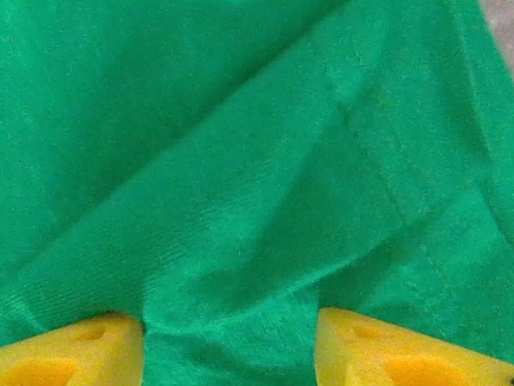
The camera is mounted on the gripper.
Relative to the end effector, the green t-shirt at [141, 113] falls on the left.
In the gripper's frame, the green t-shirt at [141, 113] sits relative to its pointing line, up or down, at 4.1 cm up.
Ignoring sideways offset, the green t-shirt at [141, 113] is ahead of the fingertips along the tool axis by 1.6 cm.
